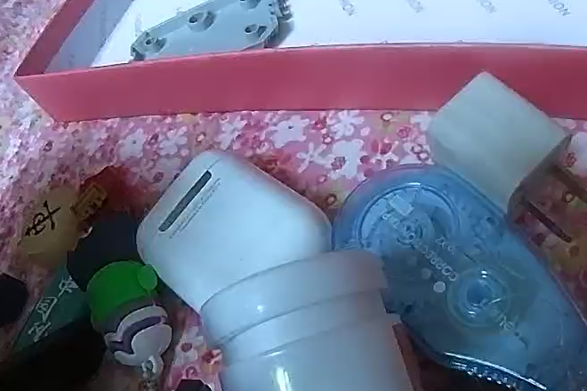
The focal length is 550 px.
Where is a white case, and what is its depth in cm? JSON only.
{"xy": [232, 223], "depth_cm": 14.3}
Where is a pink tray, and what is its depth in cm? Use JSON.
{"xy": [419, 81], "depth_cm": 14.8}
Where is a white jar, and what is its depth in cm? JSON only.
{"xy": [321, 374], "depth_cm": 9.7}
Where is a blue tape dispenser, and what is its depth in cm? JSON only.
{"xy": [472, 294], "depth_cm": 12.4}
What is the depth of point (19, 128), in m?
0.238
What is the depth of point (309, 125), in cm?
17.5
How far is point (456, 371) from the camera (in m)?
0.123
